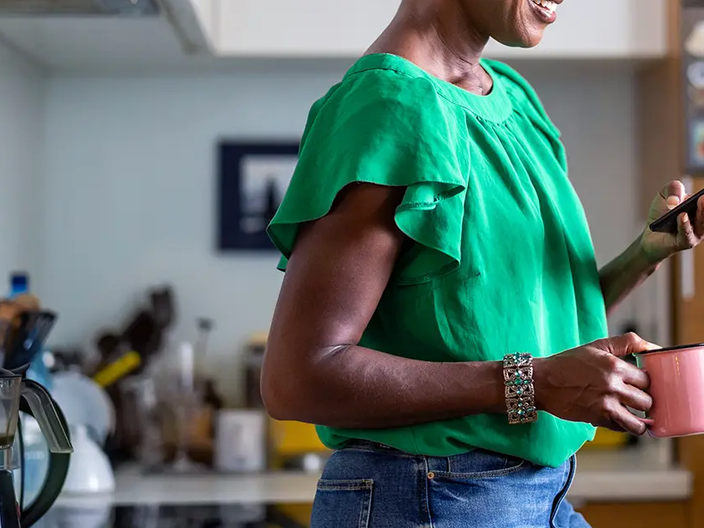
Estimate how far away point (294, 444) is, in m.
2.225
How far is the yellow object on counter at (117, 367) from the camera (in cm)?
224.4
